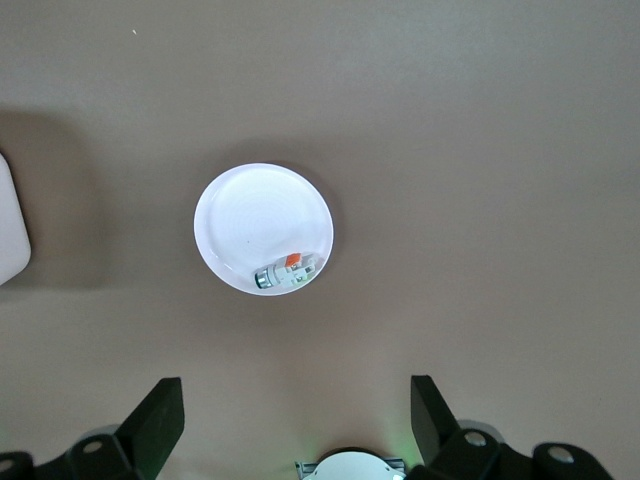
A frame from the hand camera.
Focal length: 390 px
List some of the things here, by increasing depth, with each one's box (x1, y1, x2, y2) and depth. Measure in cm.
- white plastic object: [0, 155, 31, 285]; 50.9 cm
- white plastic object: [255, 253, 318, 289]; 50.9 cm
- white round plate: [194, 163, 333, 296]; 51.4 cm

